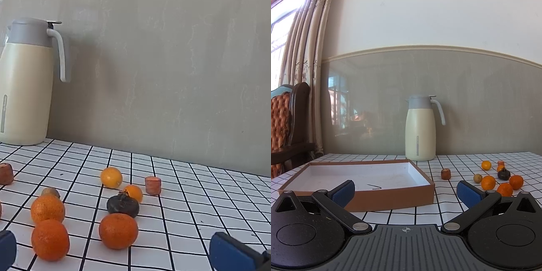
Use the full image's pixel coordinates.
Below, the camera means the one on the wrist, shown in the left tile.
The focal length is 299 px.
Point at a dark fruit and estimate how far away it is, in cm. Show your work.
Location: (121, 205)
Opposite edges: (107, 200), (139, 207)
Size in the image = √((139 − 107)² + (207 − 200)²) = 33 px
Physical size ≈ 4.3 cm
Depth = focal length × physical size / size in the image = 299 × 4.3 / 33 = 39.0 cm
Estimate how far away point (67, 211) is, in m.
0.38
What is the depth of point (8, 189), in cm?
41.2
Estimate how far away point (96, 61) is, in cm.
68.9
